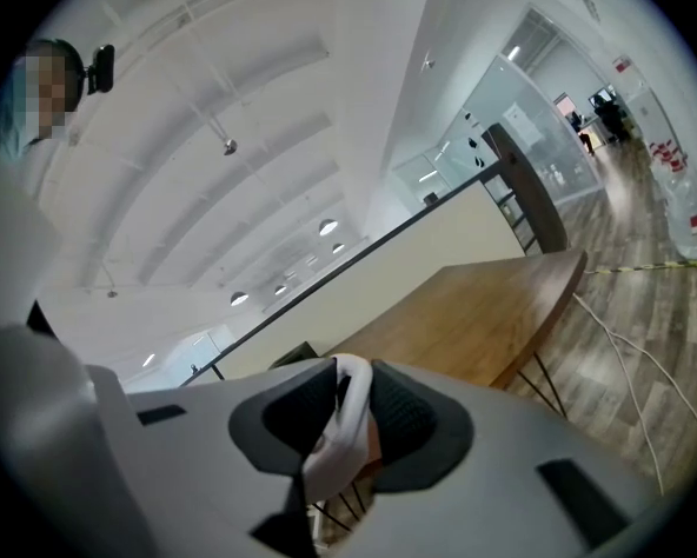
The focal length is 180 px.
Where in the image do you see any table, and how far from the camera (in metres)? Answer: 483,312, 0.30 meters
